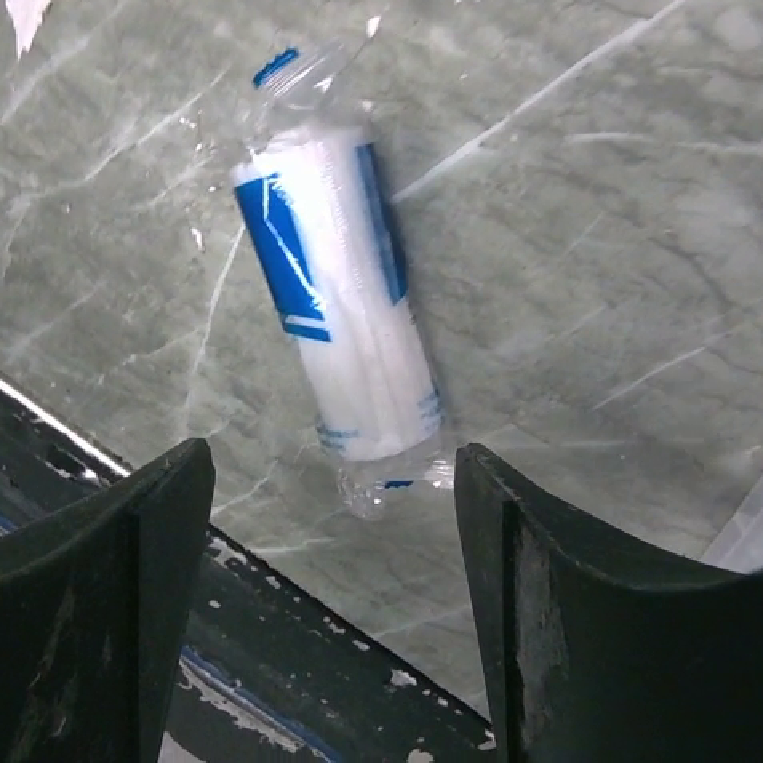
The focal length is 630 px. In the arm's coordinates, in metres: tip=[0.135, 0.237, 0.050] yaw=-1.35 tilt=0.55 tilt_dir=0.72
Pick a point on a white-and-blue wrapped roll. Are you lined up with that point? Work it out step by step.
White-and-blue wrapped roll: pixel (338, 331)
Going straight down, the gripper lands at: (358, 423)
Error right in the image ≈ -0.004 m
Error up in the image ≈ 0.024 m
Image right, in the arm's axes = (cos(yaw), sin(yaw)) = (cos(-1.35), sin(-1.35)) = (0.219, -0.976)
Image up, in the arm's axes = (-sin(yaw), cos(yaw)) = (0.976, 0.219)
Move = error right × image right + error up × image up = -0.004 × (0.219, -0.976) + 0.024 × (0.976, 0.219) = (0.023, 0.009) m
New position = tip + move = (0.135, 0.237) + (0.023, 0.009) = (0.158, 0.246) m
Length of the move = √(0.023² + 0.009²) = 0.025 m
Lined up (within 0.02 m)? 0.025 ≥ 0.02, so no
